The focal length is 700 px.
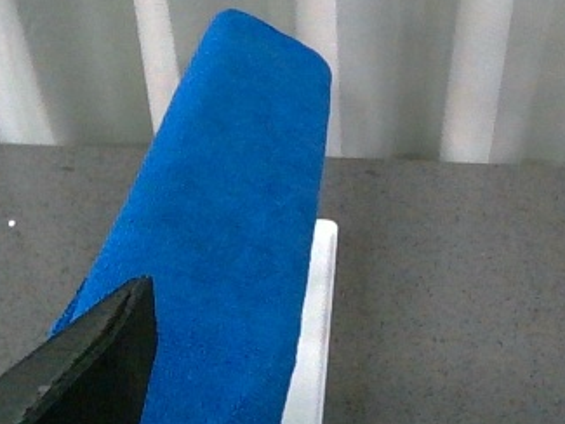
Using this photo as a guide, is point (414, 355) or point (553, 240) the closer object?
point (414, 355)

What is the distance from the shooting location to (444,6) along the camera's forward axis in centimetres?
60.6

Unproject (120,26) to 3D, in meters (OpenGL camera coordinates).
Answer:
(-0.151, 0.175, -0.666)

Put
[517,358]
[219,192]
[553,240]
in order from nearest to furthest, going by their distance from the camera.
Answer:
[219,192]
[517,358]
[553,240]

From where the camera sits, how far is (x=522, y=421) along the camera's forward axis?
1.380 feet

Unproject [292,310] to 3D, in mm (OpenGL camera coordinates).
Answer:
(5, -43, -311)

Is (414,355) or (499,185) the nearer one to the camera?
(414,355)

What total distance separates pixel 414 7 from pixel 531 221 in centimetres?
22.0

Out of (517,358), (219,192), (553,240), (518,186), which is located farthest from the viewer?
(518,186)

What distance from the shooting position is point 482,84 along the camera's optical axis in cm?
61.5

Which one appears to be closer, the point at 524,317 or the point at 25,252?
the point at 524,317

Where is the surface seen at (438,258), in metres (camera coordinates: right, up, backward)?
(0.126, -0.037, -0.549)

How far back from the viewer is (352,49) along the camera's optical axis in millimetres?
608

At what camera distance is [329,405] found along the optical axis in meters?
0.440

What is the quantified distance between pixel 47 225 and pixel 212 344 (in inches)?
14.50

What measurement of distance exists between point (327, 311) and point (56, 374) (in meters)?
0.428

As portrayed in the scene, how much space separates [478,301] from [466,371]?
69 mm

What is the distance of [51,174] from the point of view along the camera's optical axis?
665 millimetres

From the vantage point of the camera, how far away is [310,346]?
474mm

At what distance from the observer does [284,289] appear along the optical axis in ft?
1.031

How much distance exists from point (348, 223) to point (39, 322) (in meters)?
0.248

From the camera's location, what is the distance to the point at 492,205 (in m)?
0.606

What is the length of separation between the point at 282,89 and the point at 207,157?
0.278 feet
